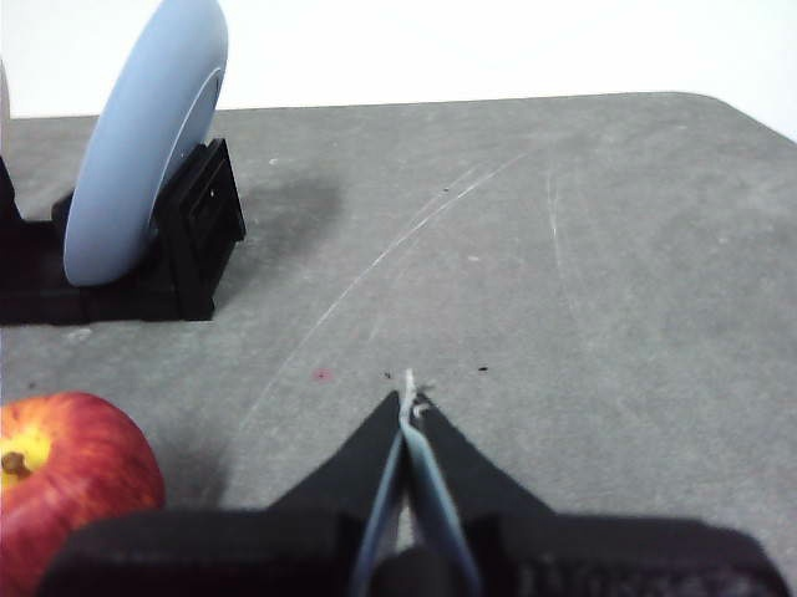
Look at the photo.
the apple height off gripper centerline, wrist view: down by 4.8 centimeters
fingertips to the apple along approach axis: 4.3 centimeters
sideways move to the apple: left by 11.1 centimeters
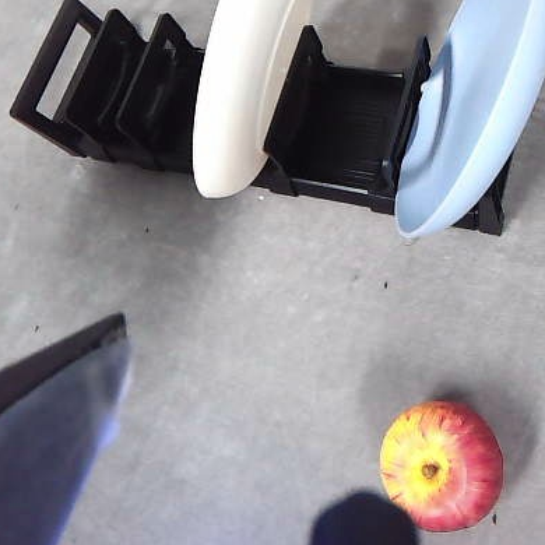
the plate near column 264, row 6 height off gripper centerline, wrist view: up by 5.1 centimeters
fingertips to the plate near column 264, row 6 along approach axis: 25.6 centimeters
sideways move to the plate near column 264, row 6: left by 5.0 centimeters
